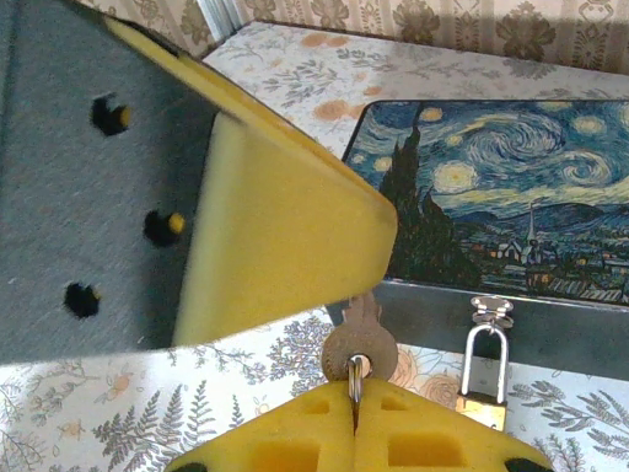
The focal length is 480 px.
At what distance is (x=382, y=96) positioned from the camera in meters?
0.550

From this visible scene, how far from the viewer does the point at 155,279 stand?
7.1cm

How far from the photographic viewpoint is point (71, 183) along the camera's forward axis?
0.227 feet

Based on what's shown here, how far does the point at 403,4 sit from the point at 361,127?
0.305 metres

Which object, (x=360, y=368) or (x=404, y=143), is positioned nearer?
(x=360, y=368)

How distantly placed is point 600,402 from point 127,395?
0.338 metres

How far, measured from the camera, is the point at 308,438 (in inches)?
2.81

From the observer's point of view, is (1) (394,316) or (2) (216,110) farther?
(1) (394,316)

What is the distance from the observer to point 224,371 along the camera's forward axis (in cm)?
37.5

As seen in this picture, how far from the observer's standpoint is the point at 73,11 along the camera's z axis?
2.61 inches

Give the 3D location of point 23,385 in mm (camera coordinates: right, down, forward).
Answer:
(-243, 125, 419)

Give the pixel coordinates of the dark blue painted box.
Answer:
(564, 200)

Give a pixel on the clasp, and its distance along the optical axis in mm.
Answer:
(492, 312), 269 mm

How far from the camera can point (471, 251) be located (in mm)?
280

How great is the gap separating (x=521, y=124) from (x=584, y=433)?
8.19 inches

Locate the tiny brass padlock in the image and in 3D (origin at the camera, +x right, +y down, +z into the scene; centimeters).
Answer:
(482,403), at (10.0, 10.0, 28.0)

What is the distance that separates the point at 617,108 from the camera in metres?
0.321

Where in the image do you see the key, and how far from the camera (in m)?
[360, 341], 0.094 m

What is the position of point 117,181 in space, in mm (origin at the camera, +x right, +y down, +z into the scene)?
(-27, -8, 68)

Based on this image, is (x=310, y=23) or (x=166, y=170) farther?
(x=310, y=23)
